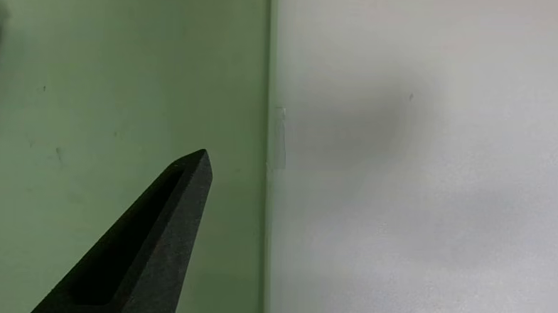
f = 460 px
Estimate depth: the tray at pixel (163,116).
About 24.1 cm
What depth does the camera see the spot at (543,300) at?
About 21.4 cm
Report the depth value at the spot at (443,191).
About 22.3 cm
